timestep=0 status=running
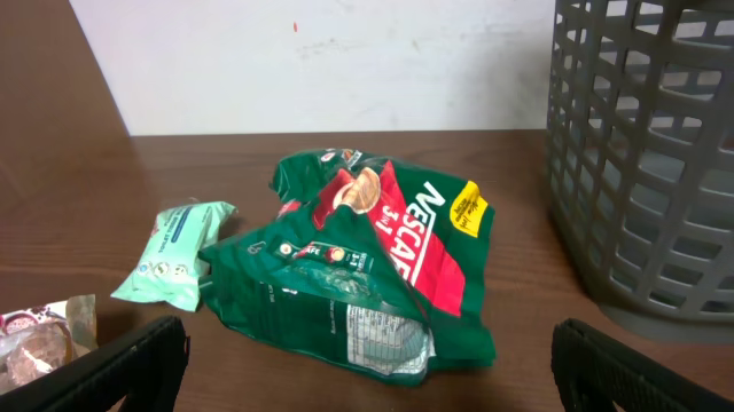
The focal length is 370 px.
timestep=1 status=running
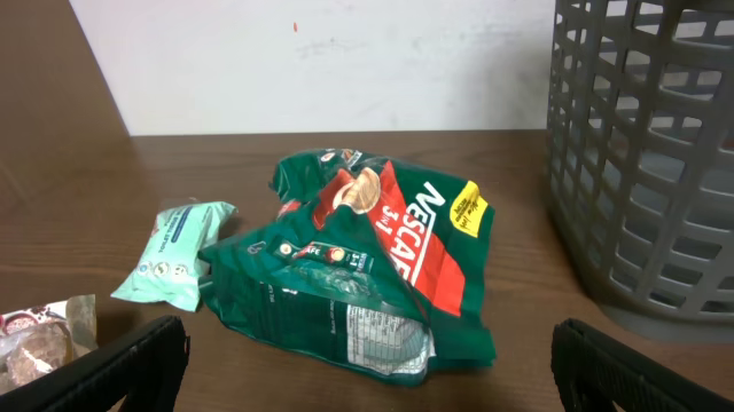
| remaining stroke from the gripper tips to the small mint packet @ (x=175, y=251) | 212 mm |
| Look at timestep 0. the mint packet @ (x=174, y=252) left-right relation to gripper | left |
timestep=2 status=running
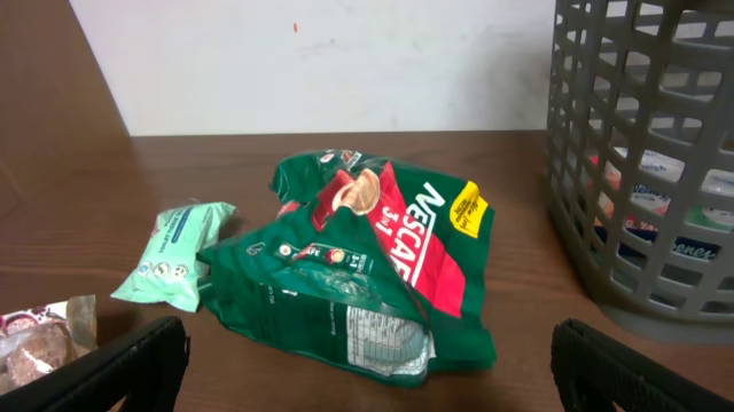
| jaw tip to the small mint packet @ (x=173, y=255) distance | 296 mm |
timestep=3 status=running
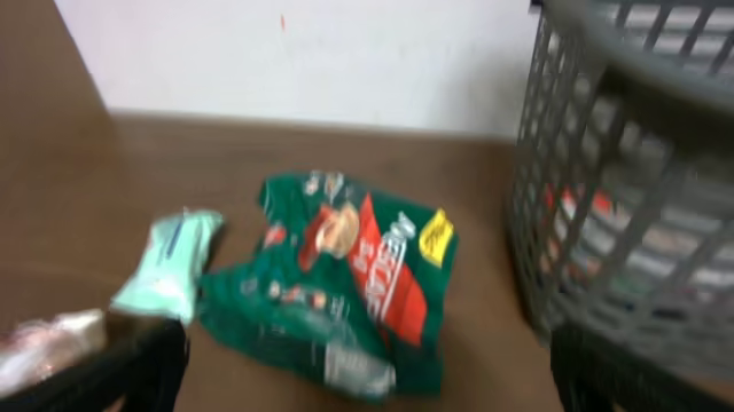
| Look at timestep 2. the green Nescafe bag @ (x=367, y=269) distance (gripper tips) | 144 mm |
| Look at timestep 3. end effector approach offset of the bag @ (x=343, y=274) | 182 mm |
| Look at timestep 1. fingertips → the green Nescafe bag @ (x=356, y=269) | 143 mm |
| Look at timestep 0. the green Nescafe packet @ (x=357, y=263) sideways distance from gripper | 8 mm left |
